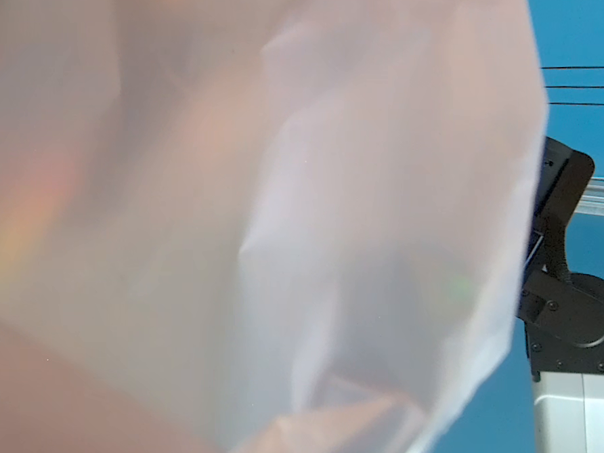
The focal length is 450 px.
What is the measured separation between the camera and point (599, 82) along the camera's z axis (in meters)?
0.670

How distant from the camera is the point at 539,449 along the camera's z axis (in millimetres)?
351

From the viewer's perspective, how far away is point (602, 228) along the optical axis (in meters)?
0.850

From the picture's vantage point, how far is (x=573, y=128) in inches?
29.83

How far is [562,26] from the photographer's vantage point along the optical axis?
2.016 ft

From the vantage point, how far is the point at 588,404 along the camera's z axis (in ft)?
1.093

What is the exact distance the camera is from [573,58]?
651 mm

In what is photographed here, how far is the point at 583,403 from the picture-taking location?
0.333m

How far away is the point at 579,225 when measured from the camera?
0.860m
